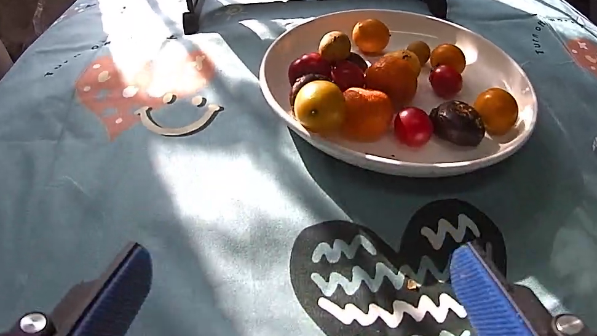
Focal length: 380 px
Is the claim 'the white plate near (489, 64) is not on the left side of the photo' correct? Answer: yes
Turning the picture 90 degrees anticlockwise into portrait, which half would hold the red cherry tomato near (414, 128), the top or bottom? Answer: top
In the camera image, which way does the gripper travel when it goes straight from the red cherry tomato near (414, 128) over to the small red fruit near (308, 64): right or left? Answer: left
